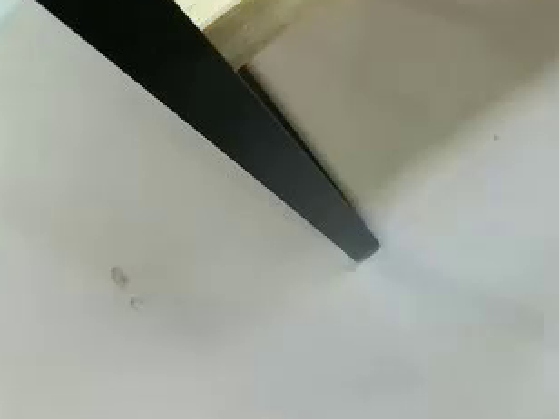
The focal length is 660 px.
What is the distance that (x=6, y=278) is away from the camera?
285 millimetres

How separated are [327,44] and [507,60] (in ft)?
0.241

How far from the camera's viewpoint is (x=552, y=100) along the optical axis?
0.238 meters

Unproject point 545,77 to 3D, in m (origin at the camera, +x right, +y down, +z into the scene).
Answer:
(0.102, -0.055, 0.241)

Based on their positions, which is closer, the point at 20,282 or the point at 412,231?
the point at 412,231

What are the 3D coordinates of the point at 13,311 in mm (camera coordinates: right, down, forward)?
(-122, 42, 281)

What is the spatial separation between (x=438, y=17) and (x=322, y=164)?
78mm

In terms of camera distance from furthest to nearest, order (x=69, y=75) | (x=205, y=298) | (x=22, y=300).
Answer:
(x=69, y=75), (x=22, y=300), (x=205, y=298)

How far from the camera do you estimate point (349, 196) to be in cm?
24.9

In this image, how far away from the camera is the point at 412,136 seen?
9.83 inches

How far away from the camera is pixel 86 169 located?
286 mm

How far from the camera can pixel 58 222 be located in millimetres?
284

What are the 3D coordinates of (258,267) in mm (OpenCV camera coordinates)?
(-8, 22, 254)

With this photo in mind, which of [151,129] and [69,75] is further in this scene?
[69,75]

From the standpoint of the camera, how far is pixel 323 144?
10.18 inches

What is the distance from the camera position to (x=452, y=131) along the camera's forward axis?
0.807ft

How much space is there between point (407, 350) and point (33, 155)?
0.192m

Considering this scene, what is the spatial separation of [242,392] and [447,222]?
0.331 feet

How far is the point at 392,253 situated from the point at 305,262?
0.109ft

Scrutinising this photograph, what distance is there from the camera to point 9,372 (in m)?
0.274

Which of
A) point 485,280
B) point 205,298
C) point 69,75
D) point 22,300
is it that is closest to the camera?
point 485,280

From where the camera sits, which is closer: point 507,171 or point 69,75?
point 507,171

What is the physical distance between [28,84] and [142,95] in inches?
2.66
